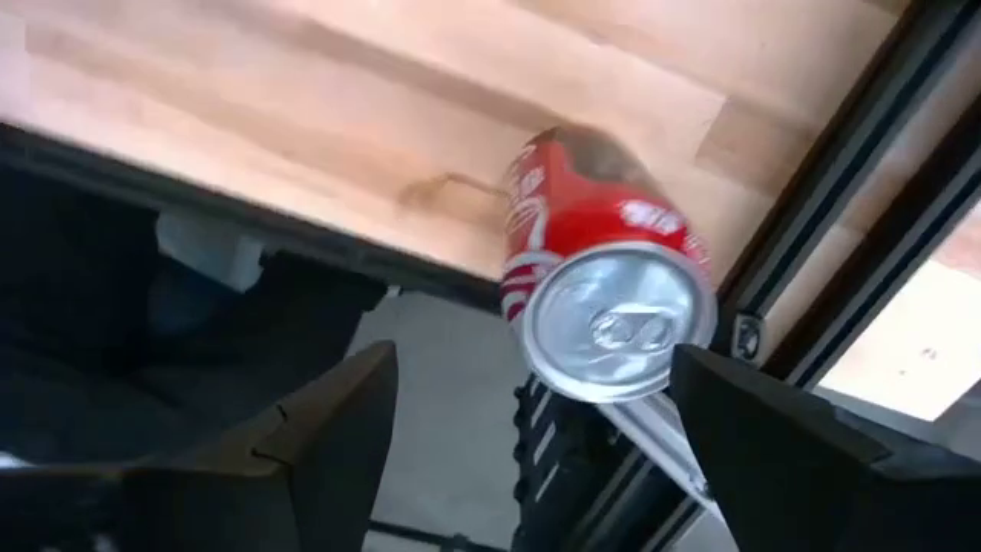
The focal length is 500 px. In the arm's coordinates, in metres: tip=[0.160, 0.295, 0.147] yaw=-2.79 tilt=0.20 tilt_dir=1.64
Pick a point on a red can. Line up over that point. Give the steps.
Red can: at (607, 298)
Where the gripper would land: (544, 279)
Offset right in the image ≈ 0.017 m
Offset up in the image ≈ -0.004 m
Image right, in the arm's axes = (cos(yaw), sin(yaw)) = (cos(-2.79), sin(-2.79)) = (-0.939, -0.344)
Image up, in the arm's axes = (-sin(yaw), cos(yaw)) = (0.344, -0.939)
Move = offset right × image right + offset up × image up = 0.017 × (-0.939, -0.344) + (-0.004) × (0.344, -0.939) = (-0.017, -0.002) m
Target = tip + move = (0.160, 0.295) + (-0.017, -0.002) = (0.143, 0.293) m
Distance to move = √((-0.017)² + (-0.002)²) = 0.017 m
Lined up already (within 0.02 m)? 0.017 < 0.02, so yes
